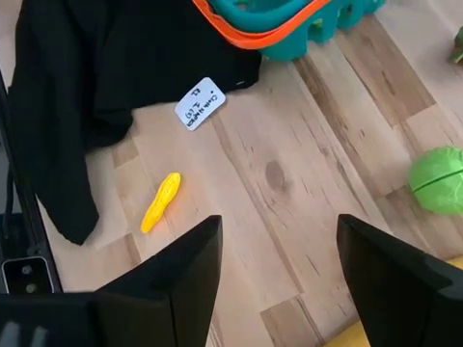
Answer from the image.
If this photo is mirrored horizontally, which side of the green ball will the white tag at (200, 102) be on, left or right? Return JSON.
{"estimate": "right"}
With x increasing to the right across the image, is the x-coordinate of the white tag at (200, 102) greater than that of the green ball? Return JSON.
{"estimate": "no"}
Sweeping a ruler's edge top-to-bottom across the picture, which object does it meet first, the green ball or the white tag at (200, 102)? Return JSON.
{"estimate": "the white tag"}
